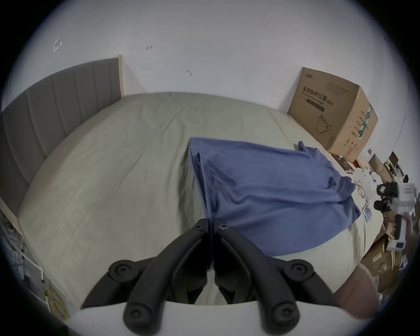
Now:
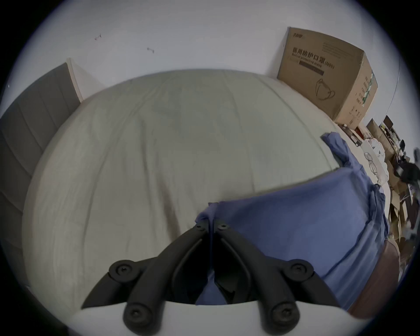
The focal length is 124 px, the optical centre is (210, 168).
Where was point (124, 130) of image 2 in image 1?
[170, 126]
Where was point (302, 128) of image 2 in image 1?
[288, 149]
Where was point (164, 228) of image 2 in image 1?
[189, 172]
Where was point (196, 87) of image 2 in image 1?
[219, 111]
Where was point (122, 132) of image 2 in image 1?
[169, 126]
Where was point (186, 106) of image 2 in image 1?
[211, 122]
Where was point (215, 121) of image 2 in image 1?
[227, 133]
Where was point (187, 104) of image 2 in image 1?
[211, 121]
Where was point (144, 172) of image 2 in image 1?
[182, 148]
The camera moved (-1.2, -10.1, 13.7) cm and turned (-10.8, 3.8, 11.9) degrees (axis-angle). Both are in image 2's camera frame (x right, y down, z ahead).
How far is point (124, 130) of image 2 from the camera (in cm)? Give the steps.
Same point in image 1: (170, 126)
Lens distortion: too large to triangulate
Estimated depth ≈ 21.8 cm
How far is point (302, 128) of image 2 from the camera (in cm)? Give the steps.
Same point in image 1: (288, 149)
Lens distortion: too large to triangulate
Estimated depth ≈ 28.1 cm
